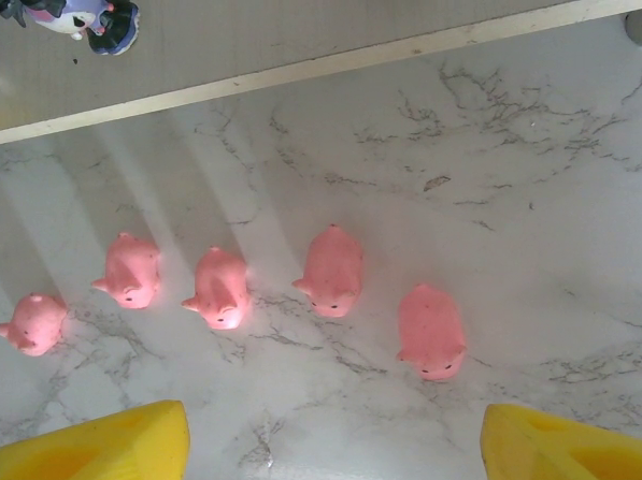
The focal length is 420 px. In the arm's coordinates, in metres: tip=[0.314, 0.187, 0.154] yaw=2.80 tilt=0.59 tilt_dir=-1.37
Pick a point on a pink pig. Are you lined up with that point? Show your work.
Pink pig: at (431, 332)
Where the gripper would land: (414, 351)
Error right in the picture: about 0.007 m
Error up in the picture: about 0.009 m
Picture right, in the arm's axes = (cos(yaw), sin(yaw)) = (cos(2.80), sin(2.80)) = (-0.942, 0.335)
Picture up, in the arm's axes = (-sin(yaw), cos(yaw)) = (-0.335, -0.942)
Move = error right * picture right + error up * picture up = 0.007 * (-0.942, 0.335) + 0.009 * (-0.335, -0.942) = (-0.010, -0.006) m
Target = tip + move = (0.314, 0.187) + (-0.010, -0.006) = (0.304, 0.181) m
Length of the move = sqrt((-0.010)^2 + (-0.006)^2) = 0.012 m
Lined up (within 0.02 m)? 0.012 < 0.02, so yes
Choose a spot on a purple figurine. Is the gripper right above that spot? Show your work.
Purple figurine: at (109, 24)
Where the gripper would land: (414, 351)
Error right in the picture: about -0.134 m
Error up in the picture: about 0.155 m
Picture right, in the arm's axes = (cos(yaw), sin(yaw)) = (cos(2.80), sin(2.80)) = (-0.942, 0.335)
Picture up, in the arm's axes = (-sin(yaw), cos(yaw)) = (-0.335, -0.942)
Move = error right * picture right + error up * picture up = -0.134 * (-0.942, 0.335) + 0.155 * (-0.335, -0.942) = (0.074, -0.191) m
Target = tip + move = (0.314, 0.187) + (0.074, -0.191) = (0.388, -0.004) m
Length of the move = sqrt(0.074^2 + (-0.191)^2) = 0.205 m
Lined up (within 0.02 m)? 0.205 >= 0.02, so no
